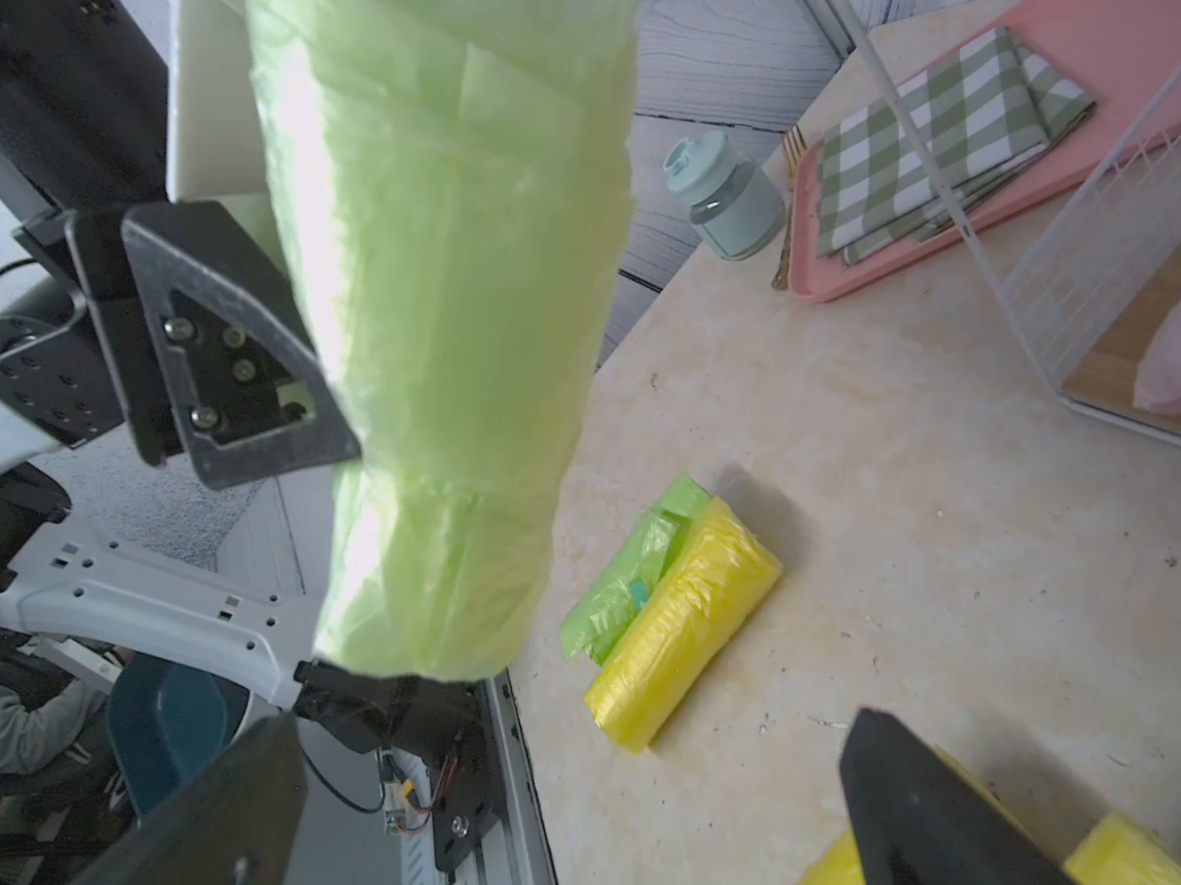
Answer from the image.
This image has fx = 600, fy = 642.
Query: Using clock directions with 12 straight ahead, is the pink tray at pixel <1118, 19> nearer 3 o'clock or 9 o'clock for someone in front of the camera facing it?
Result: 9 o'clock
Query: Which side should I shove the green-white checkered cloth at pixel <994, 104> from, right or left, so it slides out of the frame across the closer side edge?
Result: left
Query: Does the yellow roll at pixel <722, 573> miss out on being the less distant of it and the gold fork at pixel <793, 137> from the lens?
Result: no
